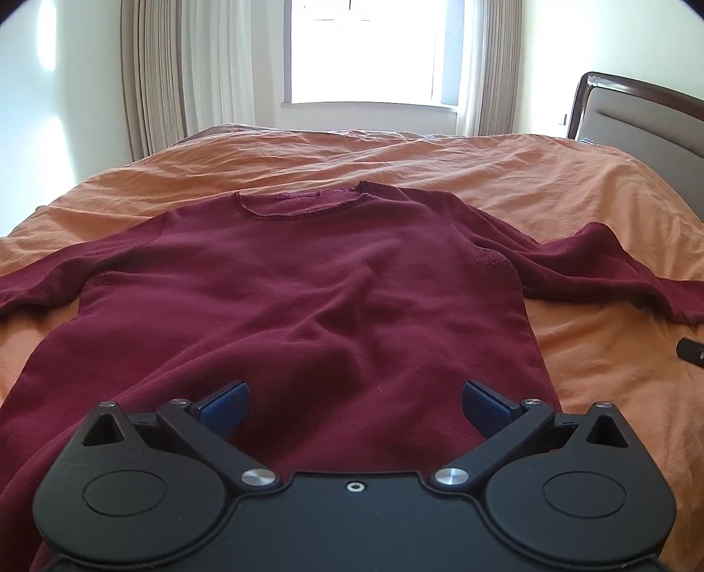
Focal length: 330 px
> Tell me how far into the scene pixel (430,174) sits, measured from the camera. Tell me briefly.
The camera is 53.2 centimeters from pixel (430,174).
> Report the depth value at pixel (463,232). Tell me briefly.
The depth is 34.3 centimeters.
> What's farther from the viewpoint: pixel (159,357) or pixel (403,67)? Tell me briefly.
Looks like pixel (403,67).
